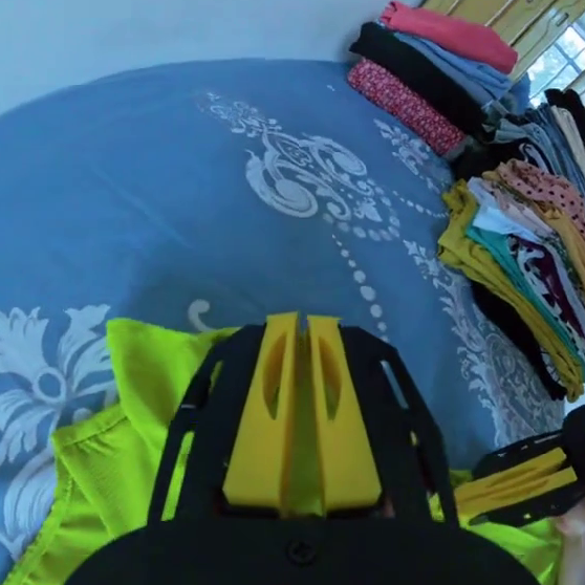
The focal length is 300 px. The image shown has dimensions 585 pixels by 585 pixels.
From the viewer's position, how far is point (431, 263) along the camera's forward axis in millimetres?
357

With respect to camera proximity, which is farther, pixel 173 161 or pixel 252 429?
pixel 173 161

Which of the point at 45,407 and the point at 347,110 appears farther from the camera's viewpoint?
the point at 347,110

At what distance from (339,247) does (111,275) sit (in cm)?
20.6

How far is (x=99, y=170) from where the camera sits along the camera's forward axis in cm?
22.0

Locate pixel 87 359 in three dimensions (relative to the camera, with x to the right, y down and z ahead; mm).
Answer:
(-124, 36, 149)

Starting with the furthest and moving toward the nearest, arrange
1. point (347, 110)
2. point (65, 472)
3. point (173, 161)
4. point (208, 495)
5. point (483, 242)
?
point (347, 110) > point (483, 242) > point (173, 161) > point (65, 472) > point (208, 495)

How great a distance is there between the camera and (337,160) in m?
0.389

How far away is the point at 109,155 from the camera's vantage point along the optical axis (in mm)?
234

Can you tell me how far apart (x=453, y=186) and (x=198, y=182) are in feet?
1.758

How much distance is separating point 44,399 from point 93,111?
311 millimetres

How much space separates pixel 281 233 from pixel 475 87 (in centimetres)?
66.5

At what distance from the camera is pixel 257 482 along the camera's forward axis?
5.9 centimetres

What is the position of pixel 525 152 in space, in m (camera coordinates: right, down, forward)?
(0.501, -0.324, 0.486)

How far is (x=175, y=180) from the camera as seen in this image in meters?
0.248

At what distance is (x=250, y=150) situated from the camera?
1.040 ft

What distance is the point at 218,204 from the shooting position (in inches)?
9.99

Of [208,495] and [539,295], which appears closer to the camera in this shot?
[208,495]

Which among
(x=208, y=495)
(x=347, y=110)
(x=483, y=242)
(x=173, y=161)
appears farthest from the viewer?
(x=347, y=110)

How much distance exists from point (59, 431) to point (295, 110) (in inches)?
19.39

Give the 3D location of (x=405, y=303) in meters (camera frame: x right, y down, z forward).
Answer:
(0.117, 0.010, 0.294)

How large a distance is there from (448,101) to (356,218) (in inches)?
20.62

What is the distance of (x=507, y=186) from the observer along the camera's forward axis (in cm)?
38.1
